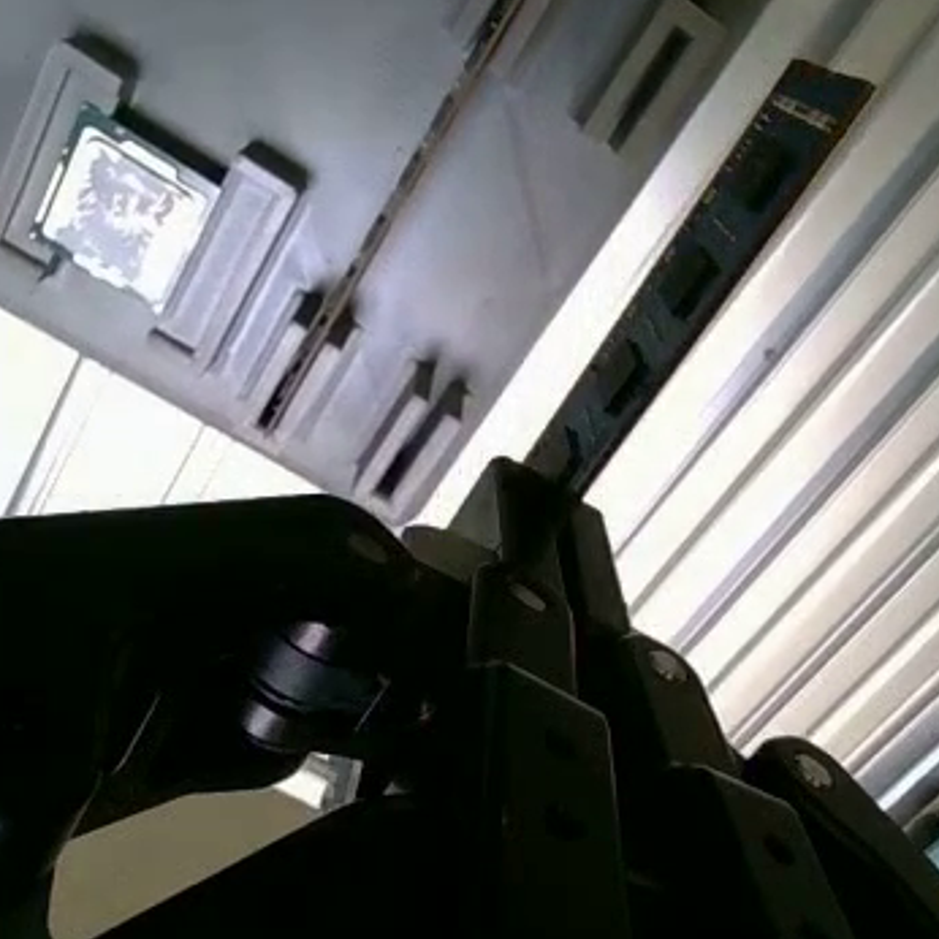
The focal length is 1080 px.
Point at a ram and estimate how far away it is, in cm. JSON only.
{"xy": [712, 242], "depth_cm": 14.3}
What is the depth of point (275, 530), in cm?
10.8
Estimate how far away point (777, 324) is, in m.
0.30
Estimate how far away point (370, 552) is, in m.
0.11
